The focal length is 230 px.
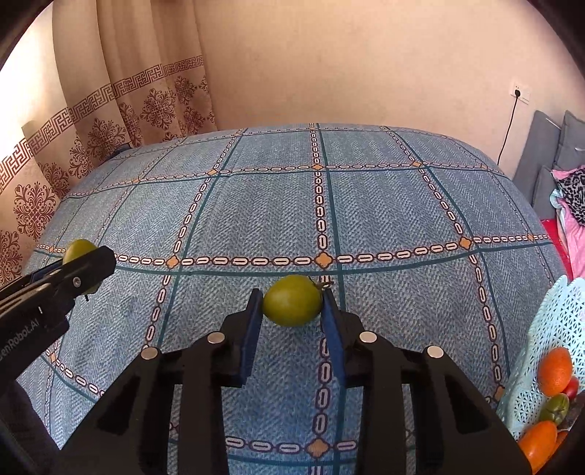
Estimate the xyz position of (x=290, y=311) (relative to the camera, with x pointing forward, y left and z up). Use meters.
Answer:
(0.100, 0.000, -0.033)

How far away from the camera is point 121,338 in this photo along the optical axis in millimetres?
129

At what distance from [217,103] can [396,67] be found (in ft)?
2.65

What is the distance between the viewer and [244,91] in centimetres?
82.1

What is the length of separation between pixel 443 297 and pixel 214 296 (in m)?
0.17

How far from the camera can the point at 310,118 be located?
893 mm

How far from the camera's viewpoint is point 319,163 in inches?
10.18

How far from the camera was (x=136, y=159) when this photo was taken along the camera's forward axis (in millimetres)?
329

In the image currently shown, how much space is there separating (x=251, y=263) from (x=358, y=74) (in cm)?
93.1

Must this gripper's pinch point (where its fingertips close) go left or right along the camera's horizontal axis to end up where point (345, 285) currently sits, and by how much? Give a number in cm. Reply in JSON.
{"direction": "right", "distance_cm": 3.8}

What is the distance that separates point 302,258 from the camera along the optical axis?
0.555 ft

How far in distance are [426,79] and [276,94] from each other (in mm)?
672

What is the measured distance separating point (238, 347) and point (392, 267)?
12.8 cm

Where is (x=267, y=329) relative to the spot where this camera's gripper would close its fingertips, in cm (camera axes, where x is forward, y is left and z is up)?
(0.7, 1.5, -2.1)

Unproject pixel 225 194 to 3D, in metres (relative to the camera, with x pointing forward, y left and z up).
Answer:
(0.224, 0.067, 0.047)

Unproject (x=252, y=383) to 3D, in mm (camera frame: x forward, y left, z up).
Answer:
(113, 22, -86)

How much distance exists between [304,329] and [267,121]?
99.9cm

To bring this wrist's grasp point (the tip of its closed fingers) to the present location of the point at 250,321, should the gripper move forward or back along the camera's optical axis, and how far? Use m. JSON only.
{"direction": "back", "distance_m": 0.044}

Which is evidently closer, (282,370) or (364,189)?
(282,370)

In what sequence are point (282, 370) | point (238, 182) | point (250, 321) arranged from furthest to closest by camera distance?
1. point (238, 182)
2. point (282, 370)
3. point (250, 321)

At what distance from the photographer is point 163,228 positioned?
0.661ft

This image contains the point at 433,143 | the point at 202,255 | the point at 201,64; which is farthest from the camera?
the point at 201,64

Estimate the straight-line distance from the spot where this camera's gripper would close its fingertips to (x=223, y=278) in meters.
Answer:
0.06

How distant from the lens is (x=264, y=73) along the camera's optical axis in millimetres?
754

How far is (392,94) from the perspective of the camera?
741 mm

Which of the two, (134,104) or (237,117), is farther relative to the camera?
(237,117)

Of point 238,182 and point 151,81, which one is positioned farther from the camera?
point 151,81
